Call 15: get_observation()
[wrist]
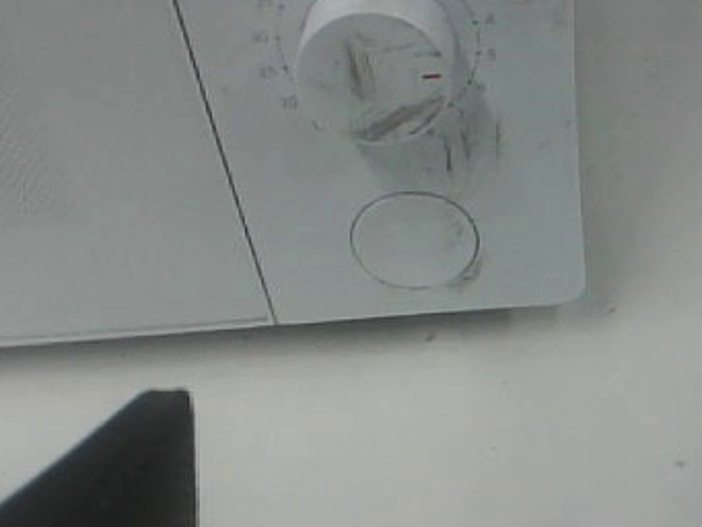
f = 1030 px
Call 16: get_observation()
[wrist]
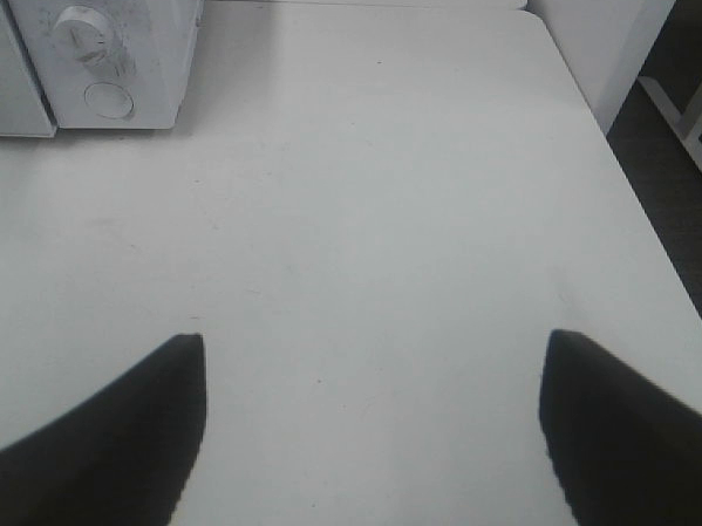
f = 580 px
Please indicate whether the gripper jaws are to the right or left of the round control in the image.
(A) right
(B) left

A

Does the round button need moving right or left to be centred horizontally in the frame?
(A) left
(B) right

B

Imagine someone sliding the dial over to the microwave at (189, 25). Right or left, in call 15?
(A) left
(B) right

A

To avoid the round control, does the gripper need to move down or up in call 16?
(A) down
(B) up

A

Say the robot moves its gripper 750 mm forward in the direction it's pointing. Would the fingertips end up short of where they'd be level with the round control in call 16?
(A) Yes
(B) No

B

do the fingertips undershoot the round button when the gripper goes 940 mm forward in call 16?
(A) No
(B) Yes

A

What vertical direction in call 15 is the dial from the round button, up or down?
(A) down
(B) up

B

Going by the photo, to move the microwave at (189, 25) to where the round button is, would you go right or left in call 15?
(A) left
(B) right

B

